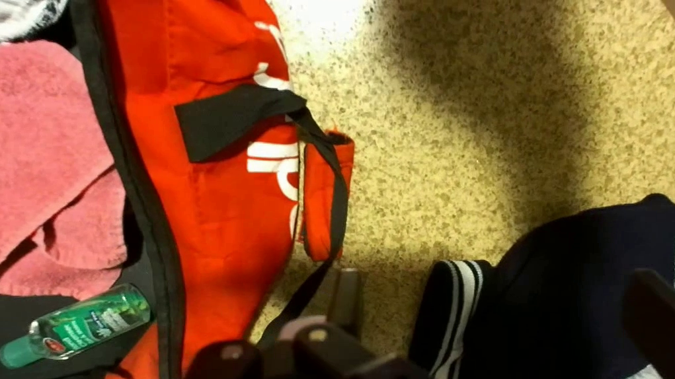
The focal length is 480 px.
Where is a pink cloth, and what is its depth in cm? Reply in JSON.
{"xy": [39, 158], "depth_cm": 32.5}
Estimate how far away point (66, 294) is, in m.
0.381
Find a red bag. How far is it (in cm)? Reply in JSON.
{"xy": [211, 218], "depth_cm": 33.0}
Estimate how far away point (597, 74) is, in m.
0.427
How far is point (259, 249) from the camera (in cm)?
36.1
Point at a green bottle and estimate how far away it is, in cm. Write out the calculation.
Location: (92, 324)
Opposite edges: (64, 308), (82, 352)
Size in pixels = sqrt((82 - 64)^2 + (352 - 308)^2) = 48 px
Real size ≈ 3.9 cm
Depth = focal length * real size / size in pixels = 480 * 3.9 / 48 = 39.0 cm
